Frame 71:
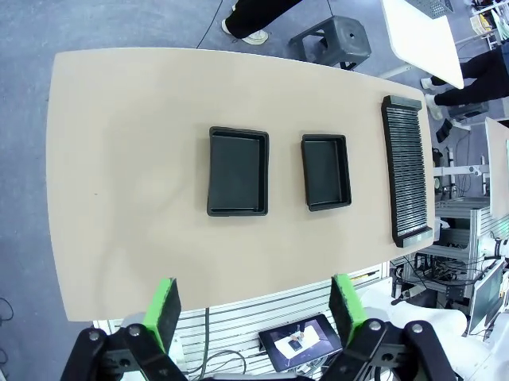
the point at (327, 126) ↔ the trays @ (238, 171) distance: 11.1 inches.
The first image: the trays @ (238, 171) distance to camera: 25.4 inches.
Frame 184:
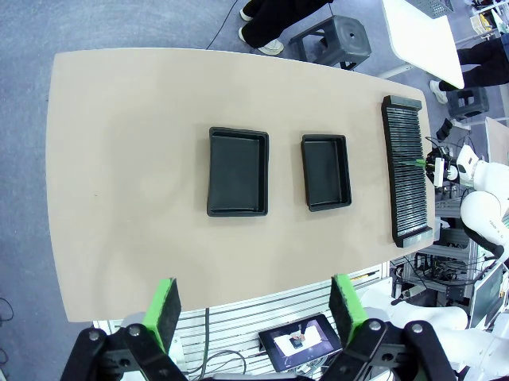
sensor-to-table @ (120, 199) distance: 21.5 inches.
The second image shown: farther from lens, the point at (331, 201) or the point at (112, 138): The point at (331, 201).
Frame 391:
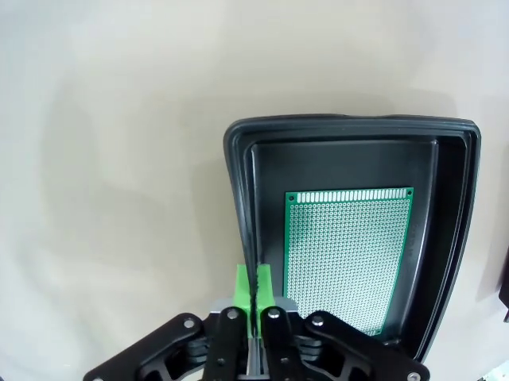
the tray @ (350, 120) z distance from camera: 4.3 inches.
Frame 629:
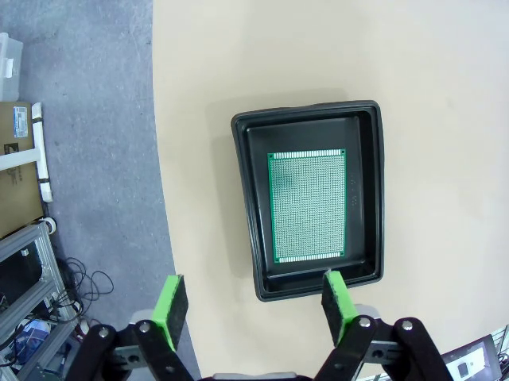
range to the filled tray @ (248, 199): 10.1 inches.
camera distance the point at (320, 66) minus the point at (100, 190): -35.1 inches.
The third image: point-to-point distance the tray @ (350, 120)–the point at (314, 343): 3.5 inches.
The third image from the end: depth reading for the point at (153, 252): 22.6 inches.
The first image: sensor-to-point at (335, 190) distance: 29.6 inches.
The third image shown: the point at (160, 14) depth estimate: 4.7 inches.
